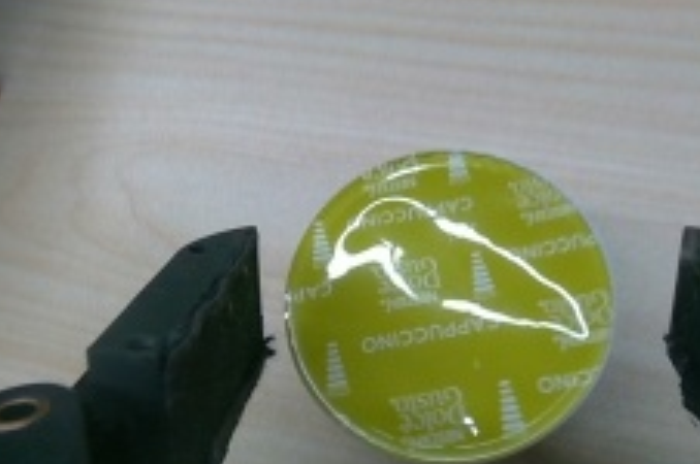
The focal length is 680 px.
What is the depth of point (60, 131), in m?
0.17
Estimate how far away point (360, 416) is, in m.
0.10
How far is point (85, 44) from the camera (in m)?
0.19
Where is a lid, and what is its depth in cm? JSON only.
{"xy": [450, 295], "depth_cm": 10.9}
